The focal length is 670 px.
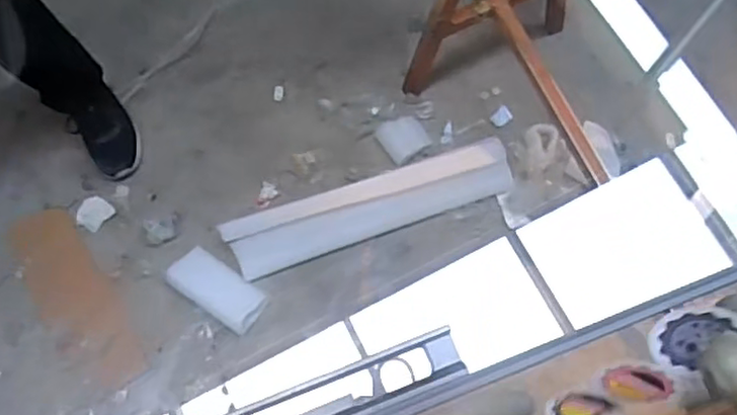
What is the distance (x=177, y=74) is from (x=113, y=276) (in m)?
0.471

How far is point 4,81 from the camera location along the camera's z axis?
58.50 inches

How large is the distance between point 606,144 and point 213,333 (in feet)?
2.821

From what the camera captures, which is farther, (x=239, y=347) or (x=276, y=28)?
(x=276, y=28)

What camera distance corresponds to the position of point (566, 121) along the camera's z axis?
118.6 cm

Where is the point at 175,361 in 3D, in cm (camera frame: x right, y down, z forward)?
(-36.7, 29.4, 127.7)

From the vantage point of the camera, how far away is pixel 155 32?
1515mm

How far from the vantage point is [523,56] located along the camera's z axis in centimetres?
124.0

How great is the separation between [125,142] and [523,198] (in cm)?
82.9

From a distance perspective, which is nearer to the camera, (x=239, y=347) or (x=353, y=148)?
(x=239, y=347)

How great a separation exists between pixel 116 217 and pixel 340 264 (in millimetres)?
473

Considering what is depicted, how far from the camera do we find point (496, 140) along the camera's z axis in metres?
1.354

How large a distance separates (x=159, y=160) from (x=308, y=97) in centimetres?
34.6

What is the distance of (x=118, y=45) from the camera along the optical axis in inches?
58.81

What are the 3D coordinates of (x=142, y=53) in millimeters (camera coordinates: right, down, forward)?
(-506, -345, 1502)

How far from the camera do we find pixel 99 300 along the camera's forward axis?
132.4 centimetres

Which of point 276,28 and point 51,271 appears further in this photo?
point 276,28

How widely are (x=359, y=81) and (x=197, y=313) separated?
1.960ft

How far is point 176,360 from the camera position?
1.277 m

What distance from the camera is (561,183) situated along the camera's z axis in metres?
1.364

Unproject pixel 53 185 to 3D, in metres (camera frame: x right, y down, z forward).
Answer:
(-0.663, -0.046, 1.411)
